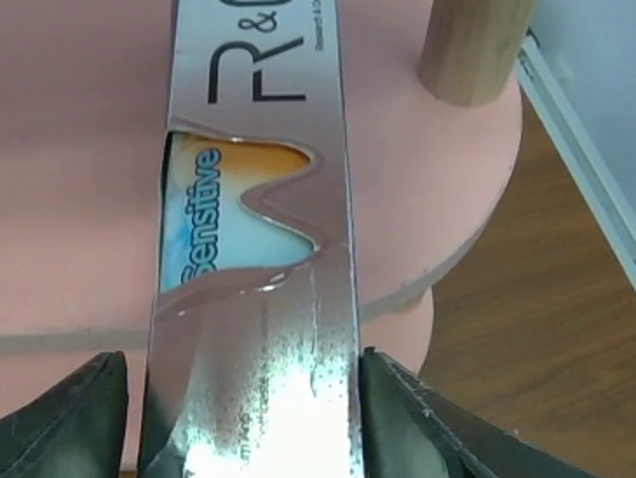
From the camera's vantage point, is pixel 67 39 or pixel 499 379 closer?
pixel 67 39

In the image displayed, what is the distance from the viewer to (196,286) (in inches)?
5.97

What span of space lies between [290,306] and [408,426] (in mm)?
52

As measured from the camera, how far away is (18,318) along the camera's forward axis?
0.623 feet

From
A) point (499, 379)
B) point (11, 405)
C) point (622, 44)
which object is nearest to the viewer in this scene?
point (11, 405)

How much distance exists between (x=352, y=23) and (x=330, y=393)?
0.158 meters

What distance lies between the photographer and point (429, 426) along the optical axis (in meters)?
0.100

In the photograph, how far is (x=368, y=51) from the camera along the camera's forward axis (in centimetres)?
24.8

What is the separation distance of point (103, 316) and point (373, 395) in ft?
0.306

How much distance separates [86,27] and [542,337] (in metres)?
0.298

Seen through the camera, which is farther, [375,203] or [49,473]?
[375,203]

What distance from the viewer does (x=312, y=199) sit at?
0.545 ft

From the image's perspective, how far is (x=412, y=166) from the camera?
0.223m

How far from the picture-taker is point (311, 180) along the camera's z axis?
0.555ft

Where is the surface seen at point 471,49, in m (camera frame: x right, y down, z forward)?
(0.046, -0.057, 0.217)

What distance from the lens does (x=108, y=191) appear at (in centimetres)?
21.4

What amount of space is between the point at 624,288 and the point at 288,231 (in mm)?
327

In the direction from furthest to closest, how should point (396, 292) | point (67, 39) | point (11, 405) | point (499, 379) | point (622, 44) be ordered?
point (622, 44) → point (499, 379) → point (11, 405) → point (67, 39) → point (396, 292)

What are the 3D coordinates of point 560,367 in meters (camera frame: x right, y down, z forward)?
(0.136, 0.073, 0.397)

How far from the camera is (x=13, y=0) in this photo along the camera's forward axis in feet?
0.849

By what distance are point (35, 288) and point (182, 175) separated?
6.2 cm

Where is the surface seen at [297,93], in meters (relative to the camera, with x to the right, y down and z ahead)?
(-0.006, -0.038, 0.183)

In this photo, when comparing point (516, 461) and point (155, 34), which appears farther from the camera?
point (155, 34)
